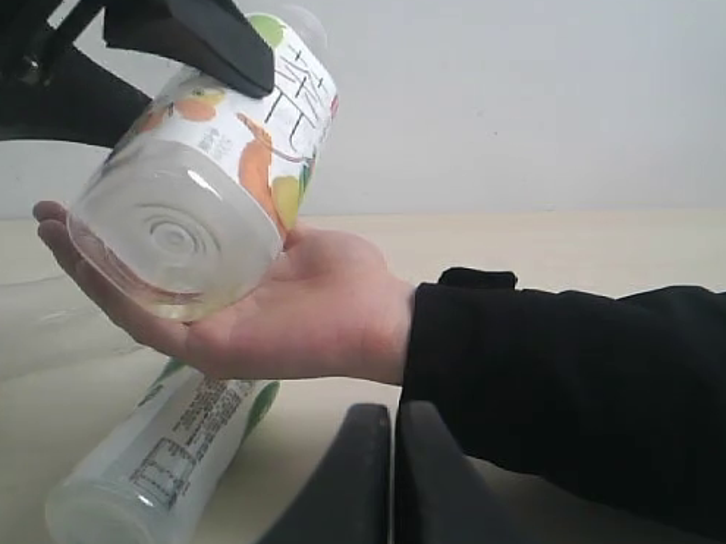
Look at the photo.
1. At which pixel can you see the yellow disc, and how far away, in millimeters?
This image doesn't seem to have a yellow disc in it.
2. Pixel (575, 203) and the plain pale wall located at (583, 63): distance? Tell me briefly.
Around 135 millimeters, point to point.
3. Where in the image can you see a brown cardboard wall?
This image doesn't seem to have a brown cardboard wall in it.
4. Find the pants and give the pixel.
No pants in view, so I can't say.
